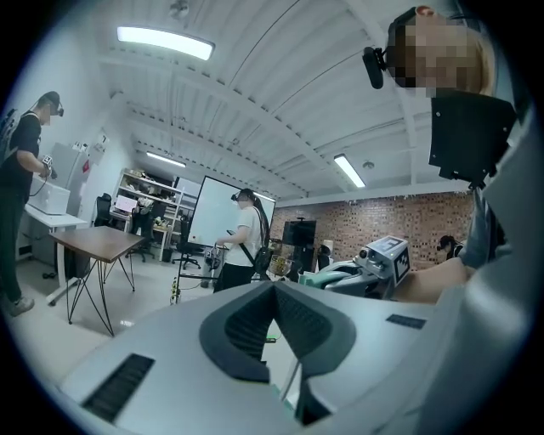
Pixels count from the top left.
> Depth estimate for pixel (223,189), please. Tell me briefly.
About 2.09 m from the camera.
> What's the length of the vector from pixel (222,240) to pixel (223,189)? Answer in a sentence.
I get 1.04 m.
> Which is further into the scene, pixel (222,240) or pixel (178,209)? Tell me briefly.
Probably pixel (178,209).
